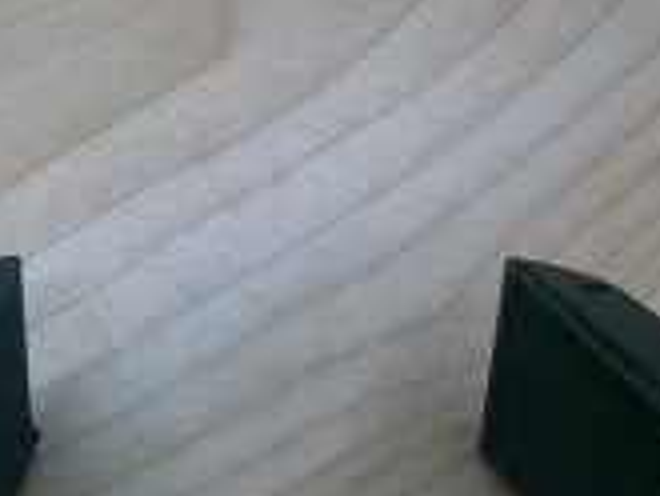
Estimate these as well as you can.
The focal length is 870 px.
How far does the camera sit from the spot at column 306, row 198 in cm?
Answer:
12.6 centimeters
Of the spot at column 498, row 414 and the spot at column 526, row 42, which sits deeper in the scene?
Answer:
the spot at column 526, row 42
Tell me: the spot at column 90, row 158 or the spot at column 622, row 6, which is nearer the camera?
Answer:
the spot at column 90, row 158
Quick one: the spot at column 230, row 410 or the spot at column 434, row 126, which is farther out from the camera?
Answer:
the spot at column 434, row 126
